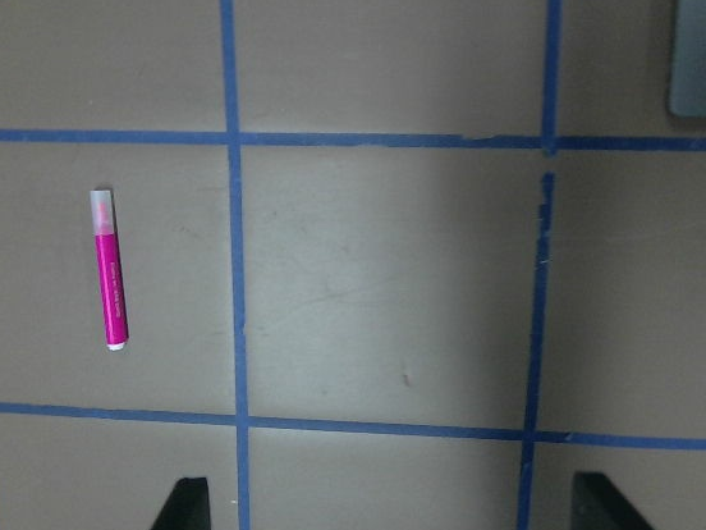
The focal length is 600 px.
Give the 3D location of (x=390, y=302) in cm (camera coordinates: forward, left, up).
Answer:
(48.1, -3.0, -3.0)

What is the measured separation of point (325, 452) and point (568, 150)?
12.36 inches

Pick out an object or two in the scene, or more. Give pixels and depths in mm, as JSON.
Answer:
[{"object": "pen", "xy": [109, 270], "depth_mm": 480}]

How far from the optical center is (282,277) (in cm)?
48.2

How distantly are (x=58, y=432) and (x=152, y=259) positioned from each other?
18.8 cm

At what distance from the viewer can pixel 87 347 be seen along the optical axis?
50.8 cm

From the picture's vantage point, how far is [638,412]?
1.598ft

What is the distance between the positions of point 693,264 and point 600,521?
398 millimetres

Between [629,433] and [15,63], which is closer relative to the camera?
[15,63]

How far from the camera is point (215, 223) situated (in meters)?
0.475

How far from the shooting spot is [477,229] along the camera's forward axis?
46.1cm

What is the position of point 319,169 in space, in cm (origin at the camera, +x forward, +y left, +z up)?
(45.9, 2.6, 7.3)

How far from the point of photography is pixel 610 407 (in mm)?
488

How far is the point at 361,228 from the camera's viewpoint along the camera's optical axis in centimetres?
46.8

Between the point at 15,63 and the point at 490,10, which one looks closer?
the point at 490,10

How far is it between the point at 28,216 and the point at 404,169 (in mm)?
307

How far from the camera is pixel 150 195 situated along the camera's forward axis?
474 millimetres

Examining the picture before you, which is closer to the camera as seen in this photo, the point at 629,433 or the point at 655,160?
the point at 655,160
